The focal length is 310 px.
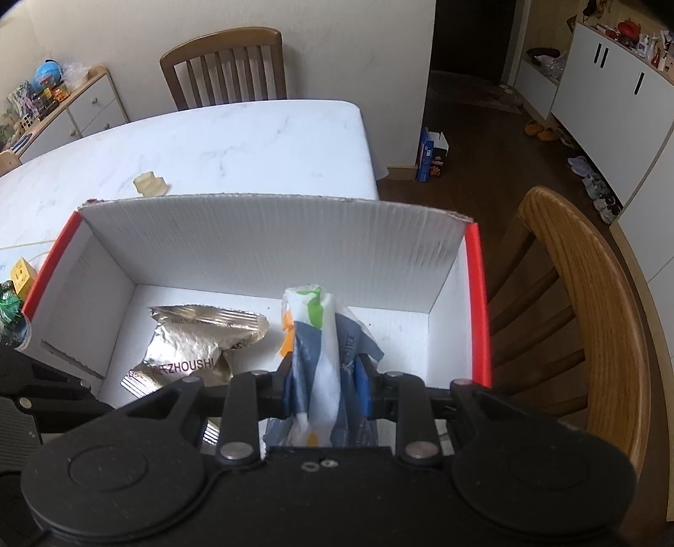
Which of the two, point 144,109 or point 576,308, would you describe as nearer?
point 576,308

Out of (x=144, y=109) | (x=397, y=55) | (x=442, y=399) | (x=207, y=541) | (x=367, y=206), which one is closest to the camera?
(x=207, y=541)

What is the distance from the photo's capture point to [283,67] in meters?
0.859

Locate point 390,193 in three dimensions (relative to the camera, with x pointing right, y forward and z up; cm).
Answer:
(26.7, 136.9, 42.9)

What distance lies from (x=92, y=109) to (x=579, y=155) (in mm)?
2829

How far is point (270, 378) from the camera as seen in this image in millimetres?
101

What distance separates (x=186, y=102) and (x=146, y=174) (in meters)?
0.883

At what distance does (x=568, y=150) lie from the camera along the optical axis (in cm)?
161.9

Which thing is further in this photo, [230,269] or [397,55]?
[397,55]

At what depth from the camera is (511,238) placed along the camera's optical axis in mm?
376

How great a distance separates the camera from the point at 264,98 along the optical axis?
97.4cm

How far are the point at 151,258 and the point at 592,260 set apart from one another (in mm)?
420

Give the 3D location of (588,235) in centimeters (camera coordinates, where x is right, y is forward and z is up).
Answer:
(27.2, 24.7, 5.5)

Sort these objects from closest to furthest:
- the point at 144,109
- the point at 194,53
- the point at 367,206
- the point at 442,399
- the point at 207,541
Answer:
the point at 207,541, the point at 442,399, the point at 367,206, the point at 194,53, the point at 144,109

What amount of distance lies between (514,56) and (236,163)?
281.1 centimetres

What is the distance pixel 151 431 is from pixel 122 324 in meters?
0.242

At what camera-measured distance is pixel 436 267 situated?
0.187m

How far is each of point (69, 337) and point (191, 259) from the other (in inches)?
4.76

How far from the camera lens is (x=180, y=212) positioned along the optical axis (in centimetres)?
17.9

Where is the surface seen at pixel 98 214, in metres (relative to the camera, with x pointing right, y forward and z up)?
(-0.174, 0.183, 0.054)

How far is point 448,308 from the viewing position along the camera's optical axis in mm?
177

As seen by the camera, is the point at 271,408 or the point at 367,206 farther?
the point at 367,206

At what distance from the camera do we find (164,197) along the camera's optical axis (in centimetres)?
17.0
